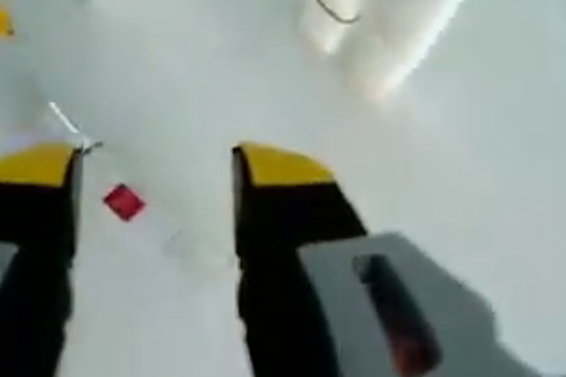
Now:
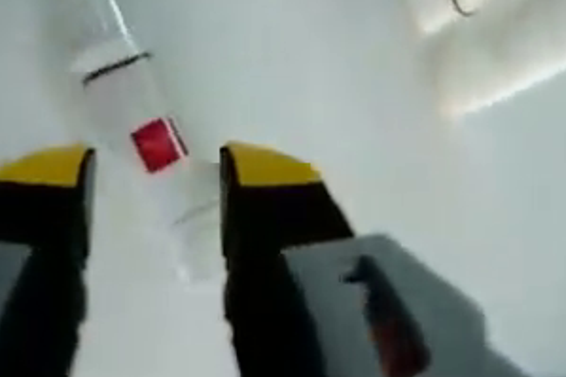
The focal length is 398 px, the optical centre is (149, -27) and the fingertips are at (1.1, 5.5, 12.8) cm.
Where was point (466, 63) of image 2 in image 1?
[369, 56]
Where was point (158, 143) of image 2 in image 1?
[125, 199]
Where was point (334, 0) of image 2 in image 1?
[237, 58]
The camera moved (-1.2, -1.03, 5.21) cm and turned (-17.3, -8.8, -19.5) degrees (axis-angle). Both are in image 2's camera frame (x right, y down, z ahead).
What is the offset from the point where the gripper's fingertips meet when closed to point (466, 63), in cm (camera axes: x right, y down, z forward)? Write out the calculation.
Match in image 1: (369, 56)
Lens distortion: too large to triangulate
Depth by eye ≈ 15.1 cm
Right of the camera ≈ 16.1 cm
Down from the camera ≈ 4.6 cm
From the fingertips = (right, down, depth) - fingertips = (16.1, 4.6, 15.1) - (1.1, 5.5, 12.8) = (15.0, -0.9, 2.3) cm
Between the fingers? no
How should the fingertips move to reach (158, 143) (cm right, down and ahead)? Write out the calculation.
Match in image 1: (125, 199)
Lens distortion: too large to triangulate
Depth by eye ≈ 11.9 cm
Right of the camera ≈ 0.3 cm
Down from the camera ≈ 5.4 cm
From the fingertips = (right, down, depth) - fingertips = (0.3, 5.4, 11.9) - (1.1, 5.5, 12.8) = (-0.8, -0.1, -0.9) cm
Between the fingers? yes
